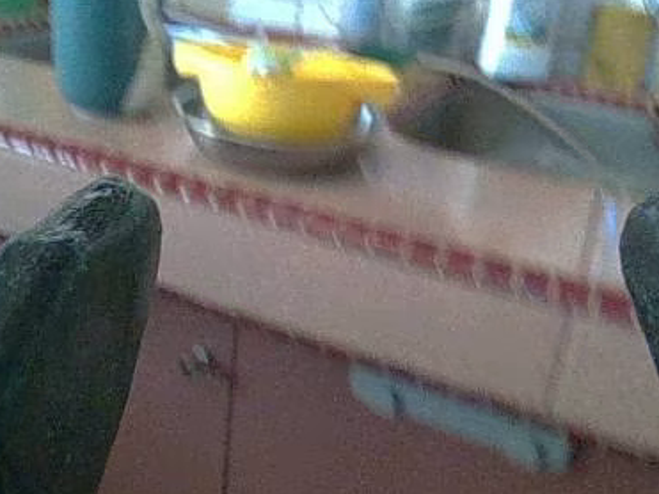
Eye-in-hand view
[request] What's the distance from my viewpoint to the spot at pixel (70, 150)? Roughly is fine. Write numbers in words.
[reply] Forty-six centimetres
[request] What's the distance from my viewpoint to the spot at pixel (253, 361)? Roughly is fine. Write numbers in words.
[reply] Fifty-three centimetres
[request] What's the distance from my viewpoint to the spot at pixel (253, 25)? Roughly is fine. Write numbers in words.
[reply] Ninety-five centimetres
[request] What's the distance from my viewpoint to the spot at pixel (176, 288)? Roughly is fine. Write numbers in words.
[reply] Forty-five centimetres
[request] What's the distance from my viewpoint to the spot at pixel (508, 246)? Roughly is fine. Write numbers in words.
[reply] Thirty-nine centimetres
